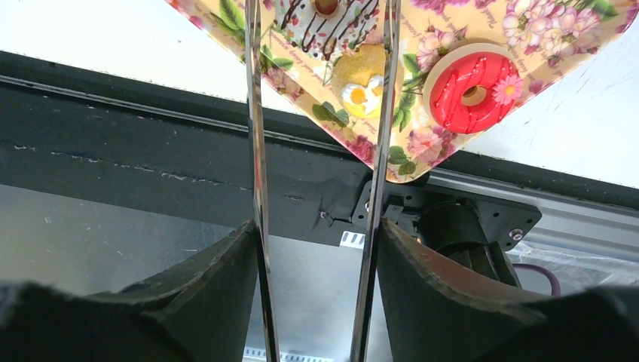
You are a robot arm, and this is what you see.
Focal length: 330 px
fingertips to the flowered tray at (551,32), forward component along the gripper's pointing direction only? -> Approx. 15.3 centimetres.
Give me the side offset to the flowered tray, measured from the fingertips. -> Should be 16.9 centimetres to the right.
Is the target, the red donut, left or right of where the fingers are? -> Right.
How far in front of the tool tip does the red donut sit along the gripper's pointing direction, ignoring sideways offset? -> About 12.2 centimetres.
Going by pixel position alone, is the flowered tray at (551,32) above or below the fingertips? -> The flowered tray at (551,32) appears above the fingertips in the image.
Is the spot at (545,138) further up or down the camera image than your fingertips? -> In the camera image, the spot at (545,138) appears further up.
